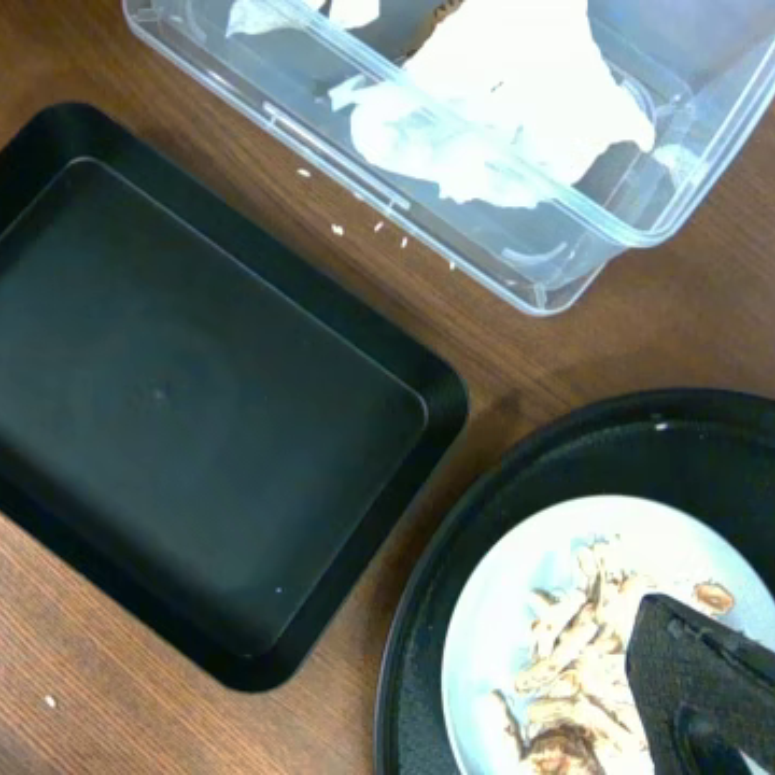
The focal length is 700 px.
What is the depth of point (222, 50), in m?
0.41
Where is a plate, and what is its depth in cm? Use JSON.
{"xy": [666, 547], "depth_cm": 37.2}
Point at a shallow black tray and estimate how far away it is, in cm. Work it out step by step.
Pixel: (196, 418)
Opposite edges: (37, 536), (264, 233)
Apparent span = √((264 − 37)² + (536 − 233)²) = 379 px
Physical span ≈ 19.8 cm
Depth = focal length × physical span ÷ apparent span = 700 × 19.8 ÷ 379 = 36.6 cm
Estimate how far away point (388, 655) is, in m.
0.34
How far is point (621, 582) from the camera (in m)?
0.37
